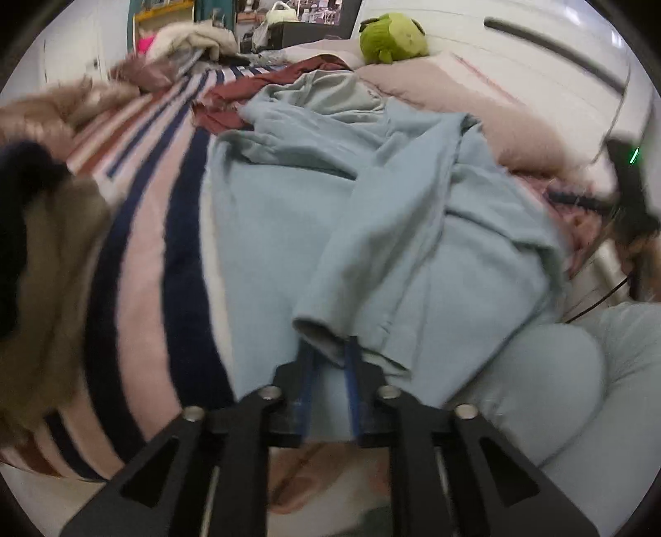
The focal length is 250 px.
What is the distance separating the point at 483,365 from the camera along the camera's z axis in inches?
5.40

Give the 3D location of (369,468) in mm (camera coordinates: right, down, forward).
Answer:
(19, 91, 95)

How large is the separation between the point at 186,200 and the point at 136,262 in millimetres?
75

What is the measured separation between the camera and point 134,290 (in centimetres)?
13.3

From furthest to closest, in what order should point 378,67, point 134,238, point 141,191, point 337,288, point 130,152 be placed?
point 378,67
point 130,152
point 141,191
point 134,238
point 337,288

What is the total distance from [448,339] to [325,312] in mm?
81

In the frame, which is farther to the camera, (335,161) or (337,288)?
(335,161)

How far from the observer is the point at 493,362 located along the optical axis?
141mm

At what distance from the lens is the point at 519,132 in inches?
11.25

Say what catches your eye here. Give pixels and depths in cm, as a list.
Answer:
- ribbed cuff [320,335]: 12.5 cm

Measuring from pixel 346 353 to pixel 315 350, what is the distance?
0.070ft

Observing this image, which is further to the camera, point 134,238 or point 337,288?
point 134,238

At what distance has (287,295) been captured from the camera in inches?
5.67

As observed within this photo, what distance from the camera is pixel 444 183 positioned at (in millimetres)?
207

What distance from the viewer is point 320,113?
1.017 ft

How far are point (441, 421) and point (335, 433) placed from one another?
0.06m

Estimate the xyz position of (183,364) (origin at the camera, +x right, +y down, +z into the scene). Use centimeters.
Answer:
(-7.9, 4.6, 11.4)

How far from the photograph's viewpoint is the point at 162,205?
0.616ft
